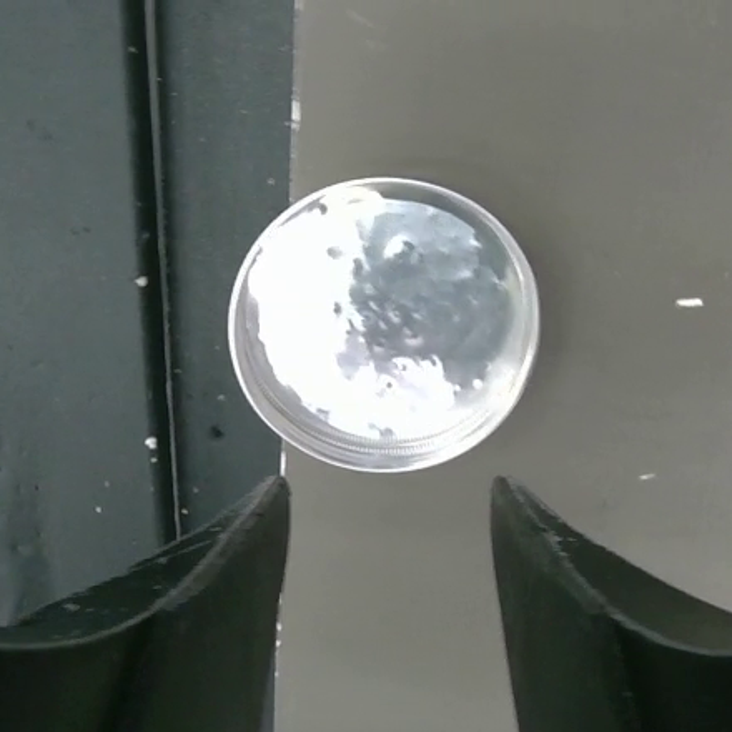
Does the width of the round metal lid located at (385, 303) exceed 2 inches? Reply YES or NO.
YES

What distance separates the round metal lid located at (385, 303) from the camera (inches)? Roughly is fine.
7 inches

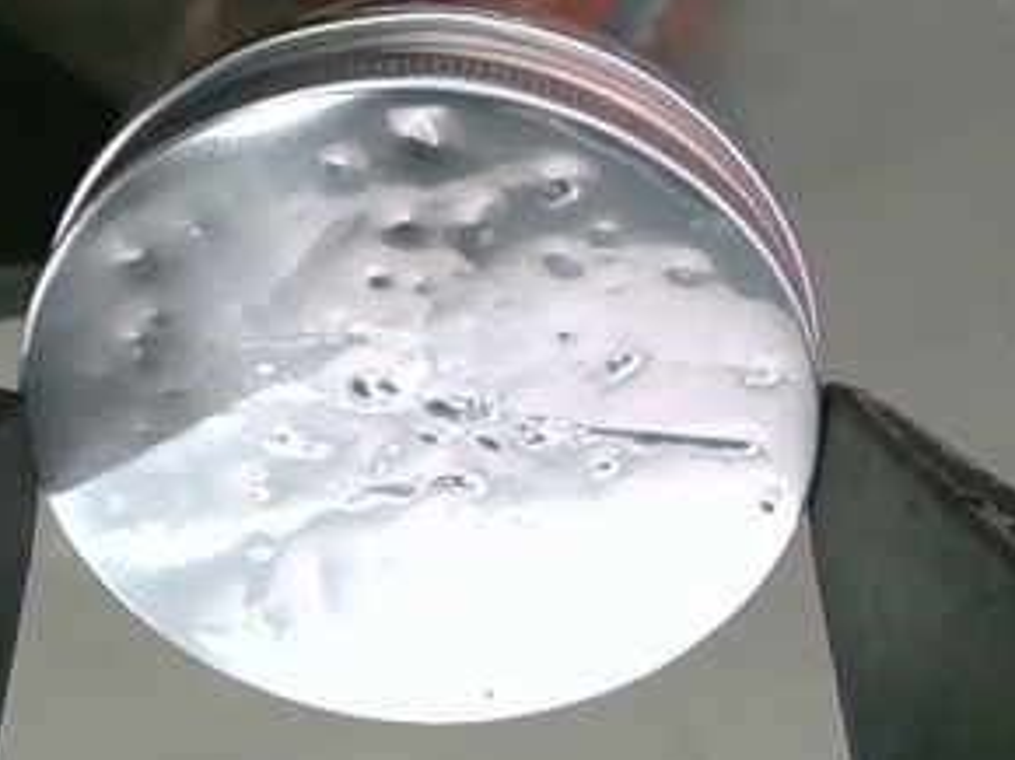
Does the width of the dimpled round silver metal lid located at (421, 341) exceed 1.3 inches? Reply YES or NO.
YES

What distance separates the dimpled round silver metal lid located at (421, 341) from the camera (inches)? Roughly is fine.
5 inches

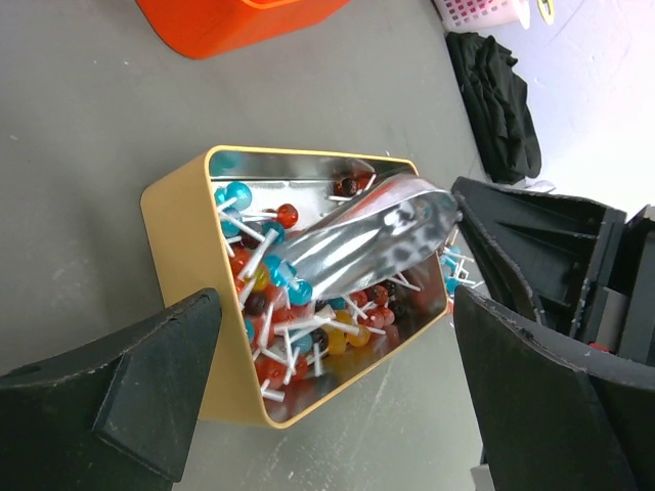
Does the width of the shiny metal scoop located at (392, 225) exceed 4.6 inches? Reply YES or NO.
NO

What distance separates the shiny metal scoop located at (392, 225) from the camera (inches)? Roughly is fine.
9 inches

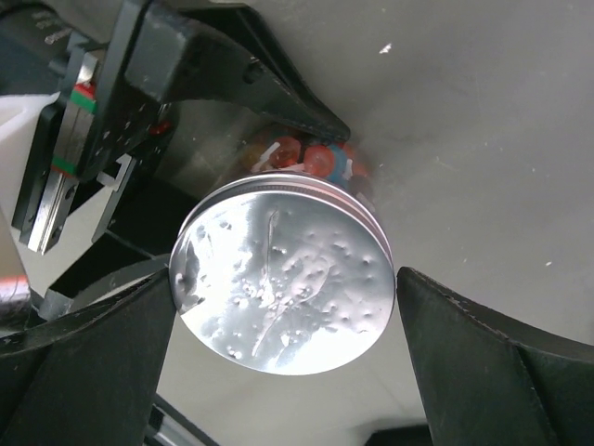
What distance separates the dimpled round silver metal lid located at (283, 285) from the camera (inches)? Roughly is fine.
5 inches

